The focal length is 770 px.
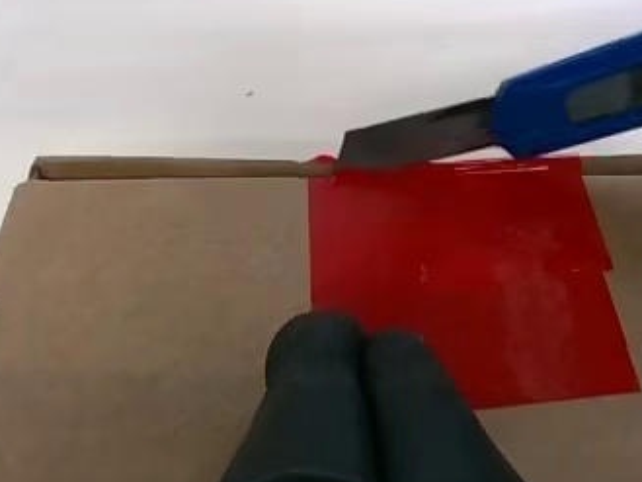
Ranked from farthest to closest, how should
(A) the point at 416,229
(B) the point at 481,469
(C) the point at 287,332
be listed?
(A) the point at 416,229, (C) the point at 287,332, (B) the point at 481,469

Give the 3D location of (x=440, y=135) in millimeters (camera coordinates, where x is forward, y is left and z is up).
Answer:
(140, -21, 18)

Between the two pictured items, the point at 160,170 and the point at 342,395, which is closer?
the point at 342,395

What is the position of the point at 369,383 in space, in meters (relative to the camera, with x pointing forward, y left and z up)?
(0.092, -0.006, -0.017)

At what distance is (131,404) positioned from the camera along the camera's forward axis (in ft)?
0.34

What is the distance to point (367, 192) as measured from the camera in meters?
0.14

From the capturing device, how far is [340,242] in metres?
0.13

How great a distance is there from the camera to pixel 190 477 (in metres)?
0.10

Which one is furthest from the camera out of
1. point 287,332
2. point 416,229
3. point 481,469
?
point 416,229

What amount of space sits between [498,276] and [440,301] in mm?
11

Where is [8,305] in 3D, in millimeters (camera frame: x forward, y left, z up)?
(120, 49, -10)

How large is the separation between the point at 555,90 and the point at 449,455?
7.9cm

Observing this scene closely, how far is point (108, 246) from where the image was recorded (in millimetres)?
129

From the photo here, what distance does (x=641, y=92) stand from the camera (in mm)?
126

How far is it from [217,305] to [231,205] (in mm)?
24

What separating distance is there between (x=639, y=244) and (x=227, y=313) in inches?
2.71

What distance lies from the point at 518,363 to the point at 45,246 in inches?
3.12

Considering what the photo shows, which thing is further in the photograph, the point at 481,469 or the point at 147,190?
the point at 147,190

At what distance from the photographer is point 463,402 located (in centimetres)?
8.7

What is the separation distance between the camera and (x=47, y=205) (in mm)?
138

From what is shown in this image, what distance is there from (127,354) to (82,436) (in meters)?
0.01

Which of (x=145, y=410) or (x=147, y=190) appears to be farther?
(x=147, y=190)

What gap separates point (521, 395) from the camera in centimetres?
10.8
